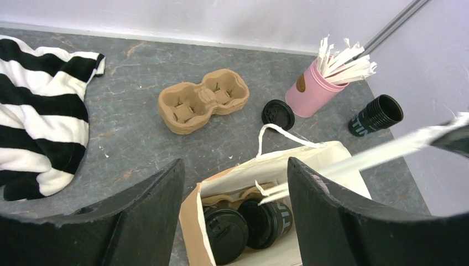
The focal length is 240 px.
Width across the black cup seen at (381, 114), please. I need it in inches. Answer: About 3.1 inches.
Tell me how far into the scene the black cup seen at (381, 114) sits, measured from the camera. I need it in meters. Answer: Estimated at 0.639 meters.
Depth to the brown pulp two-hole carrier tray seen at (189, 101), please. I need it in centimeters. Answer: The camera is 56.1 centimeters from the brown pulp two-hole carrier tray seen at (189, 101).
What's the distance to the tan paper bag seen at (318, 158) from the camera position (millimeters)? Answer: The tan paper bag seen at (318, 158) sits about 361 millimeters away.
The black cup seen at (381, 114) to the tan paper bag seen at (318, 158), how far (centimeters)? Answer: 39.4 centimeters
